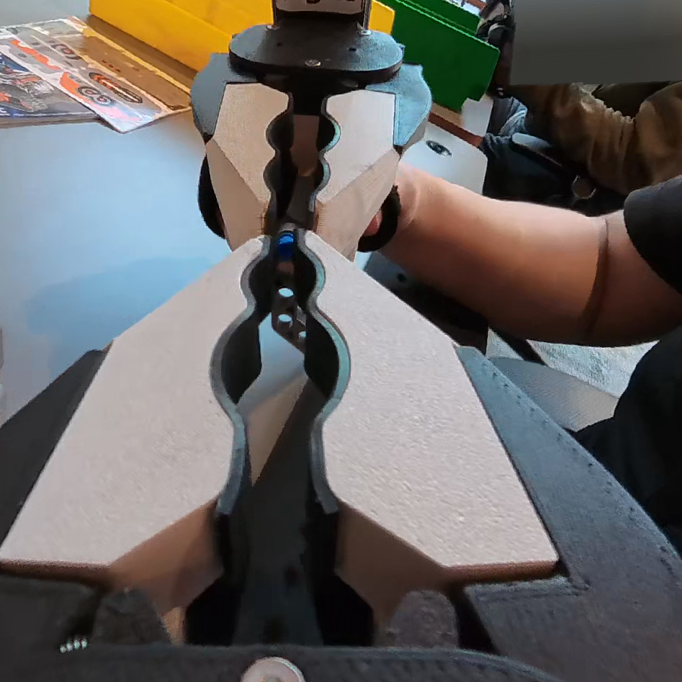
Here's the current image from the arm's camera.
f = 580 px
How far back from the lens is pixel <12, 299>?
280 mm
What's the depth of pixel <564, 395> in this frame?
626 mm
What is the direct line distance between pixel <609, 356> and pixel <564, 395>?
1532 mm
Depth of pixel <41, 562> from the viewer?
64 mm
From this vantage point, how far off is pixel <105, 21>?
556 mm
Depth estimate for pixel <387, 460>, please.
79 mm
